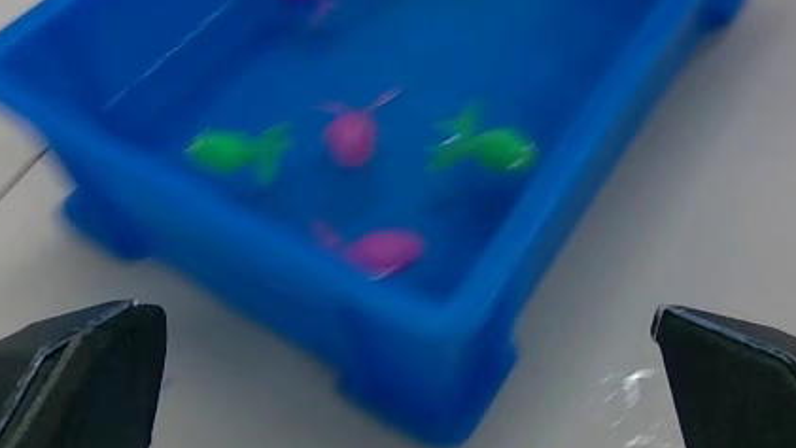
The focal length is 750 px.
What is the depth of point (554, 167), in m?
0.209
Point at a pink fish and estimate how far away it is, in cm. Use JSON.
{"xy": [348, 137], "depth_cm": 29.2}
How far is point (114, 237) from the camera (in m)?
0.282
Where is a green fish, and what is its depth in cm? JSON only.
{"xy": [218, 150], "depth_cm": 29.6}
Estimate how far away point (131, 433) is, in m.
0.088
